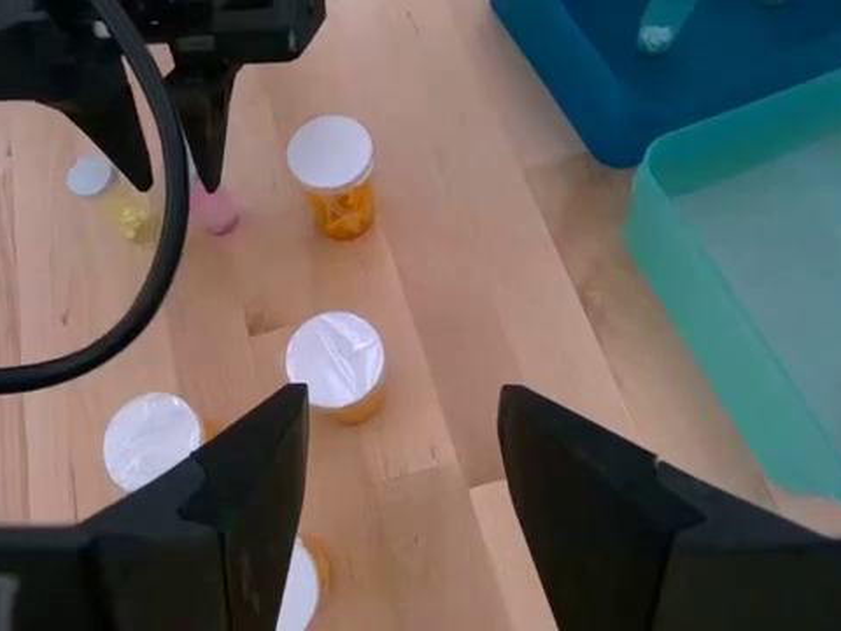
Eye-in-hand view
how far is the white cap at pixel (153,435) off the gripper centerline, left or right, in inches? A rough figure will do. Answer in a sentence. Centering the tool tip on the white cap at pixel (153,435) calls for a sideways translation of 4 inches to the left.
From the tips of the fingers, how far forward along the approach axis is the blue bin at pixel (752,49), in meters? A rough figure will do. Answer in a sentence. Looking down the gripper's axis, the fingertips are behind the blue bin at pixel (752,49) by 0.31 meters.
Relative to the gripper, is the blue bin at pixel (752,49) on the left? no
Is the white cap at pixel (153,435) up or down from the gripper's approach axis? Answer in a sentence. For pointing at the white cap at pixel (153,435), the required vertical shift in the tool frame is down.
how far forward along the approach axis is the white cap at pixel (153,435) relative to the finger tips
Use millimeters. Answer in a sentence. Only counting the approach direction, the white cap at pixel (153,435) is forward of the fingertip plane by 122 millimeters.
